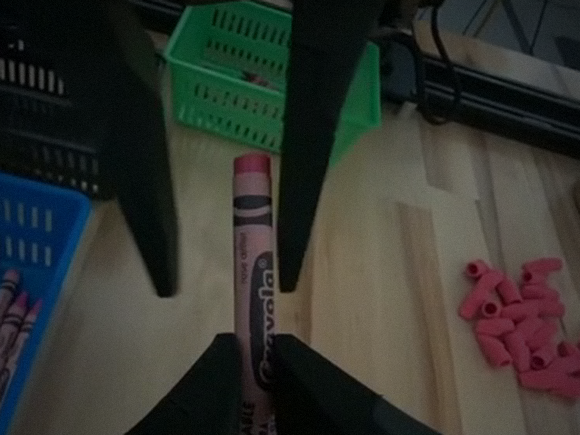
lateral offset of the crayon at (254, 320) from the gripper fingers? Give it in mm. Left: 2 mm
